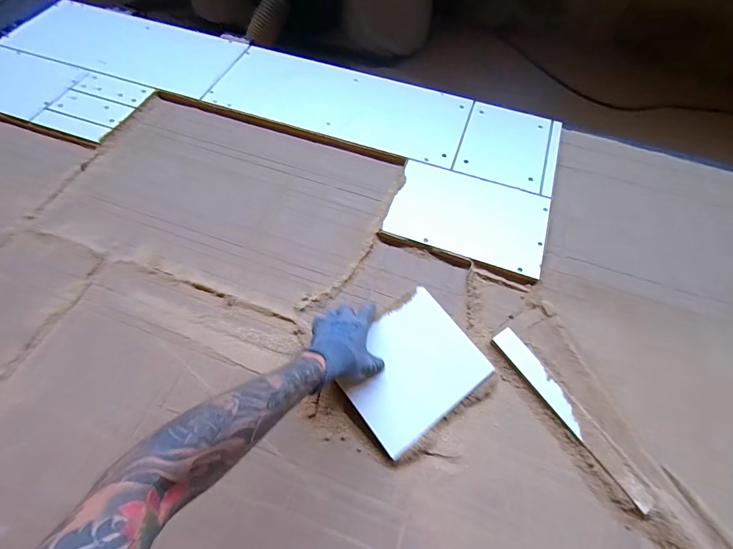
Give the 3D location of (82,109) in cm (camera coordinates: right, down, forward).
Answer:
(-75.1, -43.7, 98.0)

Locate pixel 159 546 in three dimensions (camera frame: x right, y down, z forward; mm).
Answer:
(-278, 367, 499)

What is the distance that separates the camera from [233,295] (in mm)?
718

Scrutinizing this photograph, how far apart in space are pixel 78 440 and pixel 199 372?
198mm

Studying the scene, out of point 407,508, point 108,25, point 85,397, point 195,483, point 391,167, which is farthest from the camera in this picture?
point 108,25

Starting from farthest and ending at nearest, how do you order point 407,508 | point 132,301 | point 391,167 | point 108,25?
1. point 108,25
2. point 391,167
3. point 132,301
4. point 407,508

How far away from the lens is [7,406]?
0.611m

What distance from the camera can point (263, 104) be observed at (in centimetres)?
101.9

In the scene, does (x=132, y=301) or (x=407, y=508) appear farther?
(x=132, y=301)

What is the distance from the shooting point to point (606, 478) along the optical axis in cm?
56.9

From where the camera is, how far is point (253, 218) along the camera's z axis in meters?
0.835

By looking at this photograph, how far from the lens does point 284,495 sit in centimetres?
55.3

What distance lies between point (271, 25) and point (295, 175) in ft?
6.936

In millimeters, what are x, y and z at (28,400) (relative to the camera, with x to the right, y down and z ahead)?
(-564, 210, 618)

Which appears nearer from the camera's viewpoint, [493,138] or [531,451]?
[531,451]

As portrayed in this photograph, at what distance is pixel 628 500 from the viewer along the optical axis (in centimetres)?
55.1

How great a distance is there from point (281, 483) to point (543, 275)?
2.047 ft

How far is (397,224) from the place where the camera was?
31.80 inches

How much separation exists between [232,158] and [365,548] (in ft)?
2.789

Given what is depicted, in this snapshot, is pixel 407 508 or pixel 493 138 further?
pixel 493 138

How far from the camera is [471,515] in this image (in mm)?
553

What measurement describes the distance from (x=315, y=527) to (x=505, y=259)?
587 mm

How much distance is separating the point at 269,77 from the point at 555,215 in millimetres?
862
